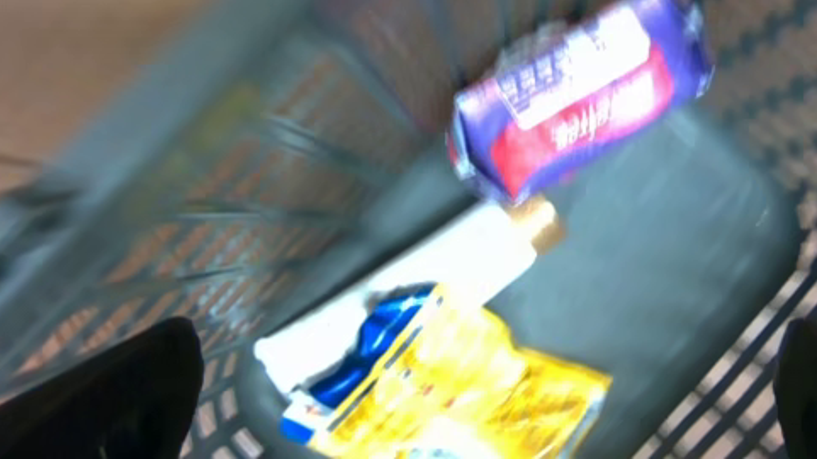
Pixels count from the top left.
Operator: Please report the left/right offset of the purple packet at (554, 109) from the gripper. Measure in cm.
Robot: right: 3.5
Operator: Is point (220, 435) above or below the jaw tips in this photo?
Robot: below
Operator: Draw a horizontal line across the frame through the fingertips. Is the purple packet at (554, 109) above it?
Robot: yes
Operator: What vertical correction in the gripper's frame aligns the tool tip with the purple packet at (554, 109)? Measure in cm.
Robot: down: 2.2
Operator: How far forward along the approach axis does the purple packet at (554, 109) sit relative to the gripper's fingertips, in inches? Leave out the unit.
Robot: 6.7
